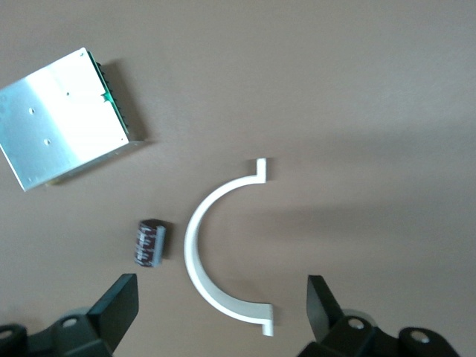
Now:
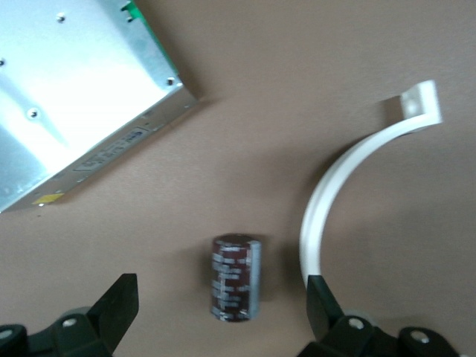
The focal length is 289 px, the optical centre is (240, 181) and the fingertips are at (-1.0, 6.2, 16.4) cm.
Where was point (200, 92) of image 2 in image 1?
[145, 136]
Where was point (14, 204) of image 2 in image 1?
[33, 187]
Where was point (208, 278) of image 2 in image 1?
[134, 240]
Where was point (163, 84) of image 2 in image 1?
[119, 139]
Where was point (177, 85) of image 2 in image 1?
[127, 142]
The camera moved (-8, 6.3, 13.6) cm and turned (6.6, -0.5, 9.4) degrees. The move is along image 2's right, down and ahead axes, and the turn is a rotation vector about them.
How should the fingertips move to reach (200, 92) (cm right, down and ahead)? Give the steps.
In image 1: (145, 136)
Lens distortion: small
With the camera's turn undone = (145, 136) rotated by (-6.6, 0.5, -9.4) degrees = (145, 185)
Shift in y = 185 - 92 = 93 px
Pixels from centre = 185 - 181 = 4 px
Depth = (focal length * move down - pixels from centre * move ahead) / shift = (289 * 6.3 - 4 * 13.6) / 93 = (1820.7 - 54.4) / 93 = 1766.3 / 93 = 19.0 cm
Right of the camera = (x - centre x) * depth / focal length = (200 - 240) * 19.0 / 289 = -2.6 cm
Down from the camera = (y - centre y) * depth / focal length = (92 - 181) * 19.0 / 289 = -5.9 cm
From the fingertips = (right, down, depth) - fingertips = (-2.6, -5.9, 19.0) - (-1.0, 6.2, 16.4) = (-1.6, -12.1, 2.6) cm
Would the fingertips close on that exact spot? no
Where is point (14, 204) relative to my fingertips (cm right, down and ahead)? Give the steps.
In image 1: (33, 187)
Lens distortion: small
With the camera's turn undone = (33, 187) rotated by (-6.6, 0.5, -9.4) degrees = (40, 254)
Shift in y = 254 - 204 = 50 px
Pixels from centre = 254 - 181 = 73 px
Depth = (focal length * move down - pixels from centre * move ahead) / shift = (289 * 6.3 - 73 * 13.6) / 50 = (1820.7 - 992.8) / 50 = 827.9 / 50 = 16.6 cm
Right of the camera ~ -13.2 cm
Down from the camera ~ 1.3 cm
From the fingertips = (right, down, depth) - fingertips = (-13.2, 1.3, 16.6) - (-1.0, 6.2, 16.4) = (-12.2, -4.9, 0.2) cm
Would the fingertips close on that exact spot? no
